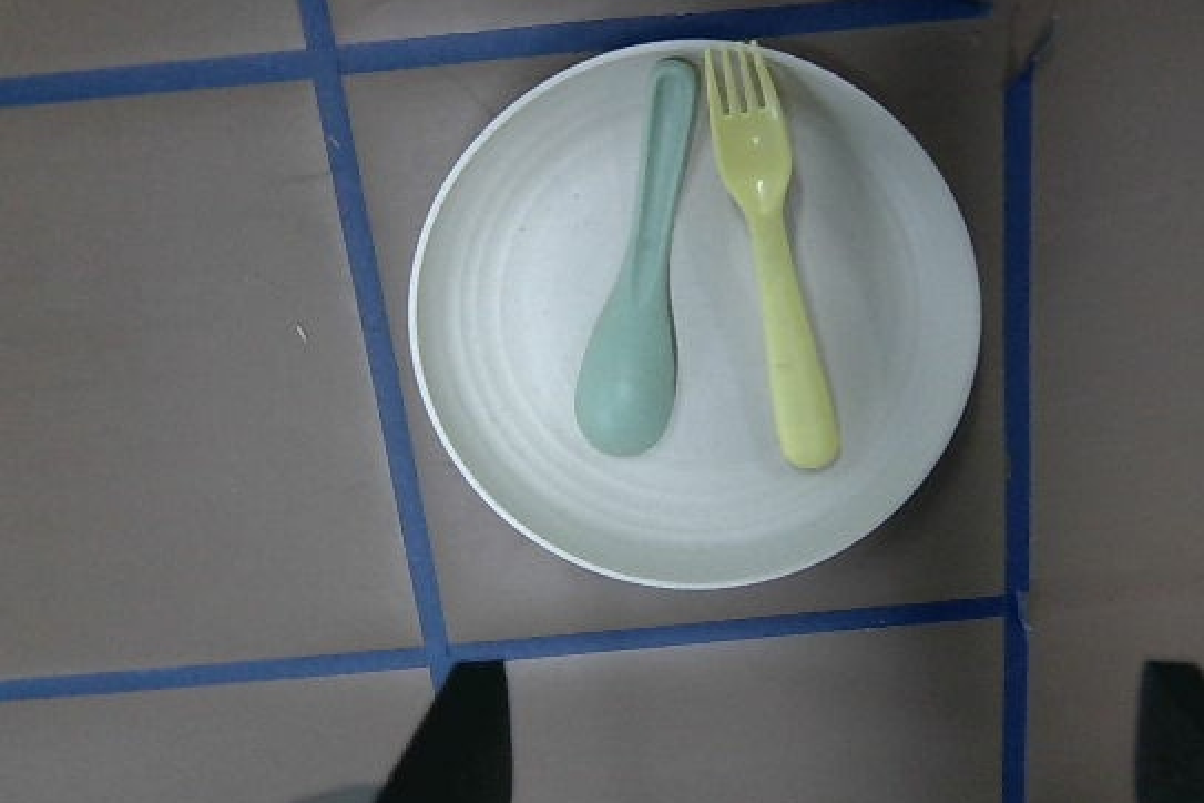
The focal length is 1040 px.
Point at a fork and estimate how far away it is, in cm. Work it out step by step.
Pixel: (746, 114)
Opposite edges: (735, 47), (806, 469)
Apparent size = √((806 − 735)² + (469 − 47)²) = 428 px
Physical size ≈ 15.7 cm
Distance = focal length × physical size / apparent size = 1040 × 15.7 / 428 = 38.1 cm
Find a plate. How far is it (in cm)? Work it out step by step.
Pixel: (524, 236)
Opposite edges: (694, 41), (694, 586)
Apparent size = 586 − 41 = 545 px
Physical size ≈ 20.8 cm
Distance = focal length × physical size / apparent size = 1040 × 20.8 / 545 = 39.7 cm
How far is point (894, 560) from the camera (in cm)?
42.6
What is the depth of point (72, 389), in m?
0.39
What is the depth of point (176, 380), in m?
0.39
